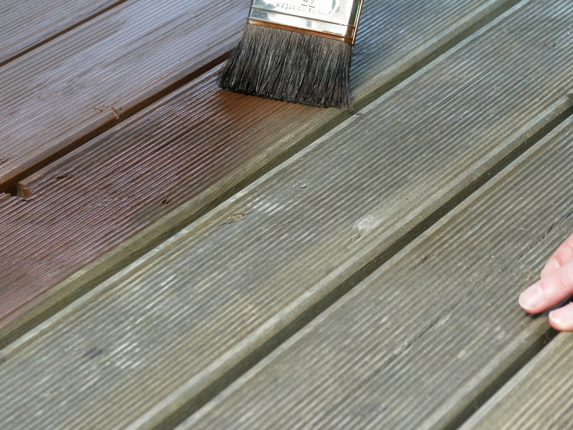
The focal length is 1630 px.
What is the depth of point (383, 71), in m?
1.156
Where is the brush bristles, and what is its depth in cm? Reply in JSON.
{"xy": [290, 67], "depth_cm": 112.4}
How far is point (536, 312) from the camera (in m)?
0.957
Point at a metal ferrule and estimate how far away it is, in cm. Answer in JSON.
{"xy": [306, 5], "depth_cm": 111.7}
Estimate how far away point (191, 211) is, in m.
1.034
